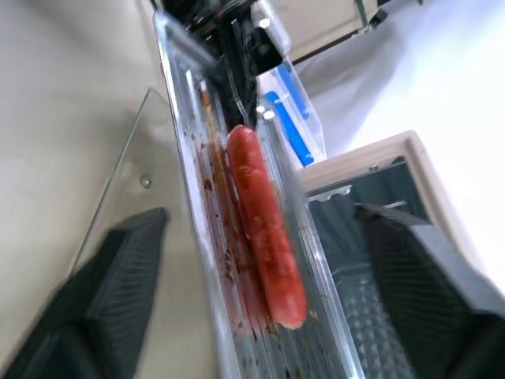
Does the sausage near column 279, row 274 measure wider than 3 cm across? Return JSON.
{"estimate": false}
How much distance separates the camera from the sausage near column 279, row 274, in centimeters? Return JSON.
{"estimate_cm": 13.9}
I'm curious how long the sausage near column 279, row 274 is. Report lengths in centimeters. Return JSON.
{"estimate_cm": 10.7}
